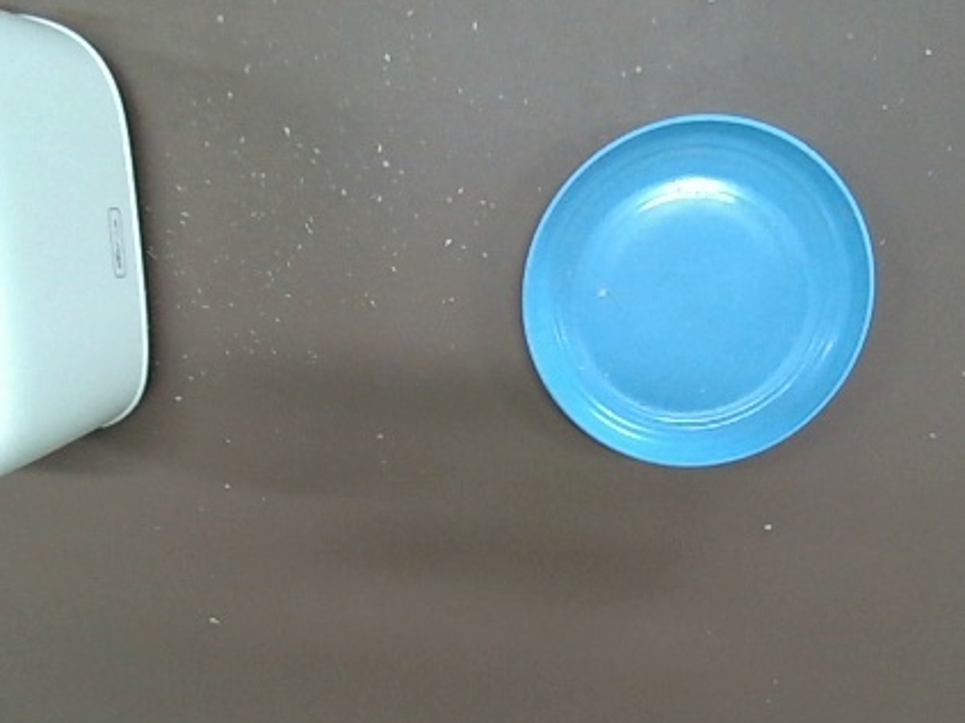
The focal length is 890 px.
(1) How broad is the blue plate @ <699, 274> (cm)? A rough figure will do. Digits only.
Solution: 20
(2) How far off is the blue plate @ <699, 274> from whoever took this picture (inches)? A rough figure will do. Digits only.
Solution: 20
